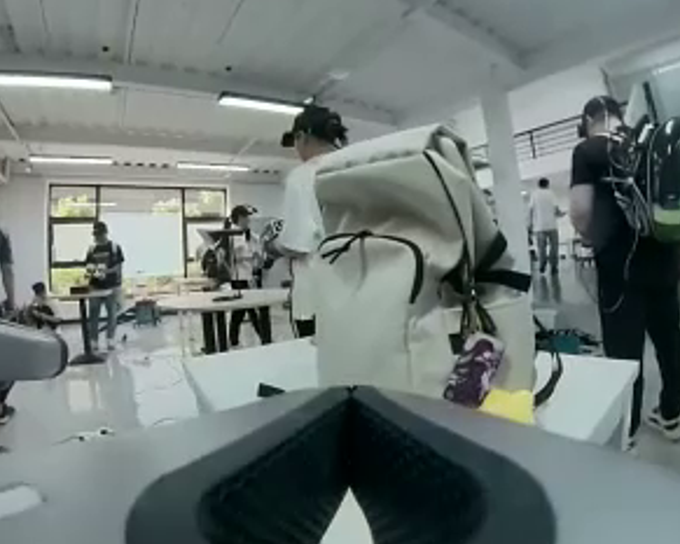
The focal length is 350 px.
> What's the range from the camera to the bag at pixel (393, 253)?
Estimated at 1.5 feet.
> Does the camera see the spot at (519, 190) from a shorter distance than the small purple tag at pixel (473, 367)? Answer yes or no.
no
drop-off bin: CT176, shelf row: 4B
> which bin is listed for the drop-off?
the drop-off bin is CT176.
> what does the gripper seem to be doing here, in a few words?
facing a bag on a table, maybe about to handle it
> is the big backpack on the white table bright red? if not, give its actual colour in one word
beige
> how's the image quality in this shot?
it's fairly soft and low-res, with a wide-angle distortion and washed-out colours.
